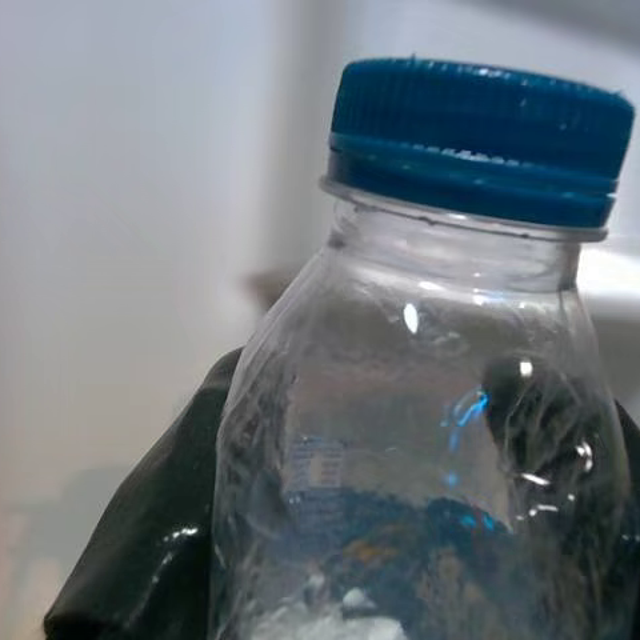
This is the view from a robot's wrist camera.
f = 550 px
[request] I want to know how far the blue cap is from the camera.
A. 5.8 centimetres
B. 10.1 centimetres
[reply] A.
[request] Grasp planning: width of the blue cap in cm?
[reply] 1.5 centimetres.
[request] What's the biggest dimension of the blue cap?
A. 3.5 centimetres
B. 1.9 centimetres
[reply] A.
